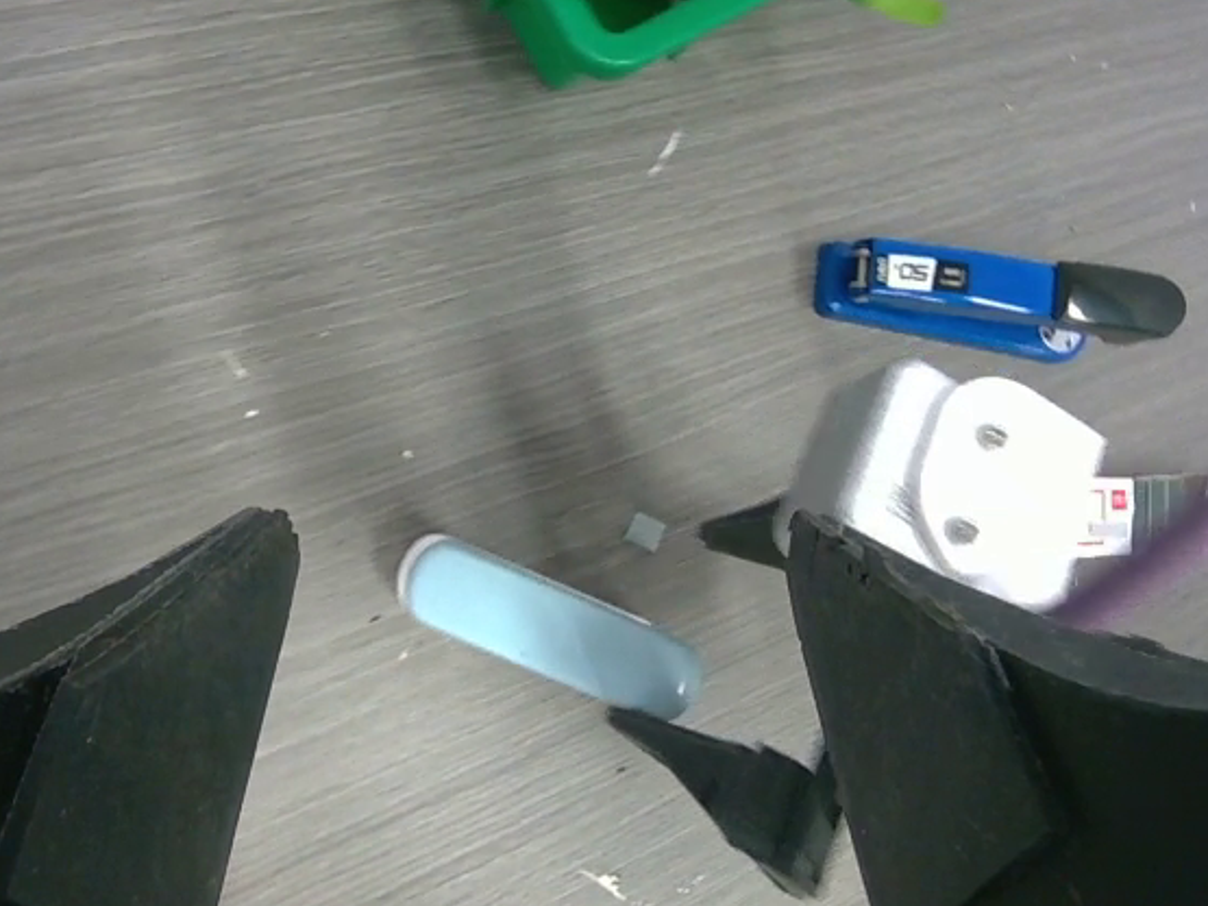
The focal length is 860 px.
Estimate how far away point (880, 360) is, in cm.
38.0
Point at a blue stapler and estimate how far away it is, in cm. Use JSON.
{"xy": [1013, 305], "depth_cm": 34.5}
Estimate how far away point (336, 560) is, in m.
0.303
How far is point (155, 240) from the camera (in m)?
0.284
